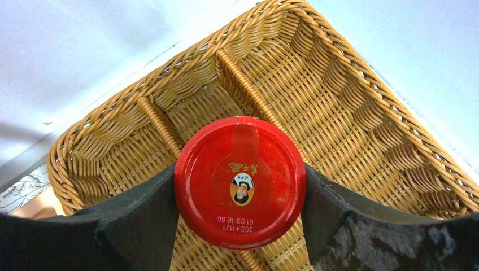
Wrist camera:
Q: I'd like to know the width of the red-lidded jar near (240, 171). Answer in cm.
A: Something like 6.4 centimetres.
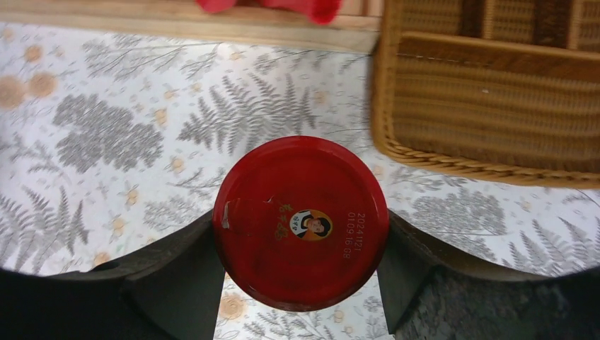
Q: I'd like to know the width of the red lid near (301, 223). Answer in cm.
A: Something like 6.5 centimetres.
